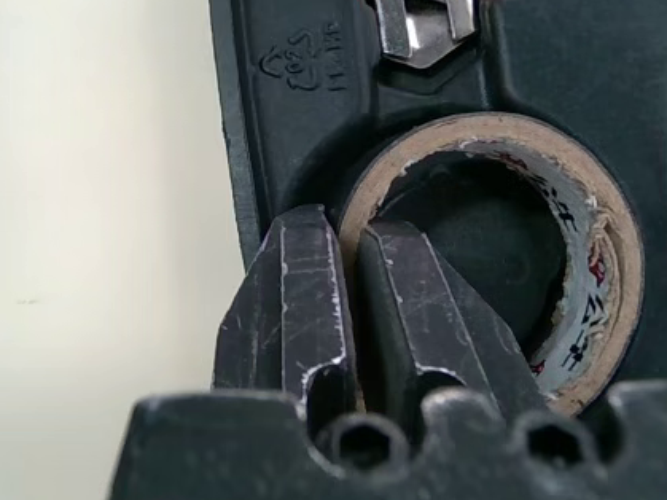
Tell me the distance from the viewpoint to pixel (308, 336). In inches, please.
about 2.6in
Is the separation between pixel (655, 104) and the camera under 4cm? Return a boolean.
false
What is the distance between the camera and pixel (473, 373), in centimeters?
about 6.4cm
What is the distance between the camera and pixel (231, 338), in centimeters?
about 7.1cm
